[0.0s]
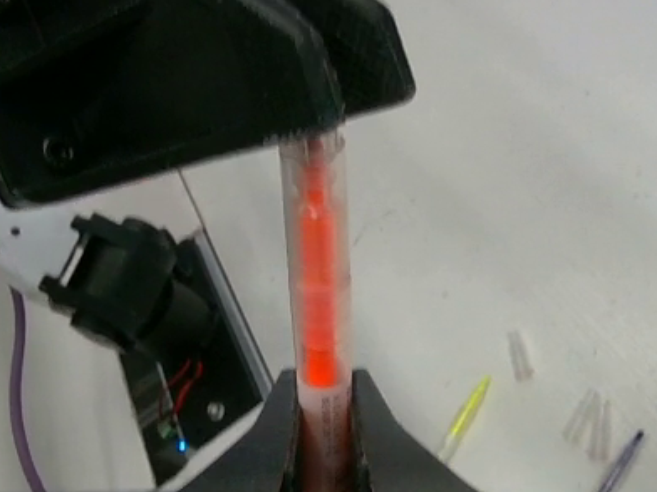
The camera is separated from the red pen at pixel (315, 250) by 103 mm.
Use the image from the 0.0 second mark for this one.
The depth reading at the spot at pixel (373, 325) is 489 mm.
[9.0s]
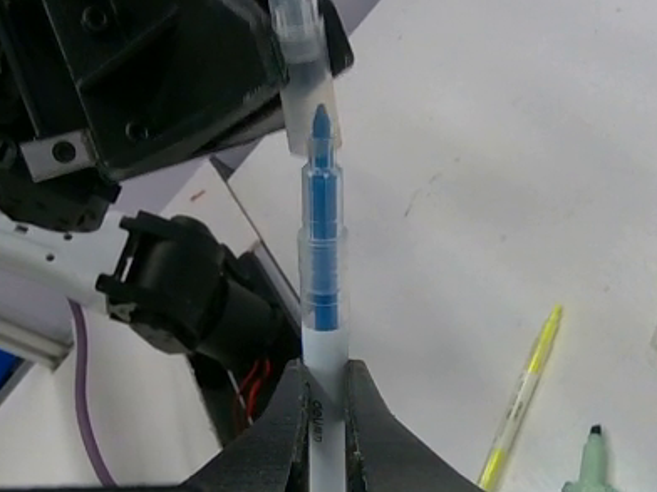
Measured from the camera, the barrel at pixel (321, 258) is 123 mm away.
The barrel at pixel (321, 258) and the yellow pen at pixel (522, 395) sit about 287 mm from each other.
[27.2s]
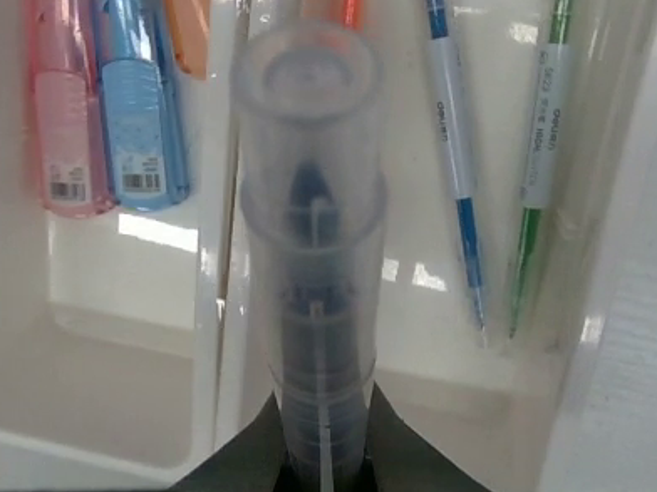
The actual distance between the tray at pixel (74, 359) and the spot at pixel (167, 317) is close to 37 mm.
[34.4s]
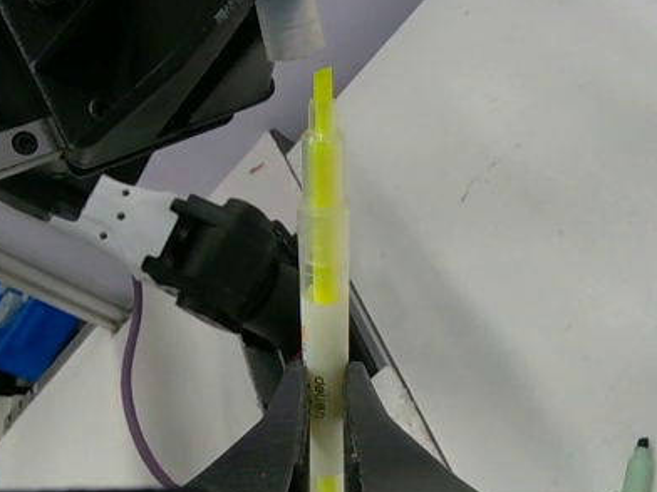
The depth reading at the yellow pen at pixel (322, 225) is 124 mm.
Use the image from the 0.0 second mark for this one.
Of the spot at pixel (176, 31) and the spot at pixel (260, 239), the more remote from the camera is the spot at pixel (260, 239).
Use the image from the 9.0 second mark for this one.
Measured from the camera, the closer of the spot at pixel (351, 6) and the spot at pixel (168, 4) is the spot at pixel (168, 4).
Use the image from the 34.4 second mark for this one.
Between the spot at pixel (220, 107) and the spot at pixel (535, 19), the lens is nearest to the spot at pixel (220, 107).
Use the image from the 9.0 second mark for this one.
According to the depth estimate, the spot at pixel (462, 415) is 398 mm from the camera.
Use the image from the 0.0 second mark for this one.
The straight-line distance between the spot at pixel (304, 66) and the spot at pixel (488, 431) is 372 mm.
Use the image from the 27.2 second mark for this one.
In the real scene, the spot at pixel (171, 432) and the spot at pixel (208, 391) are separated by 38 mm, point to point.
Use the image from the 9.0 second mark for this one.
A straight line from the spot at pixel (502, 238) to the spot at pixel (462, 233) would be 35 mm long.
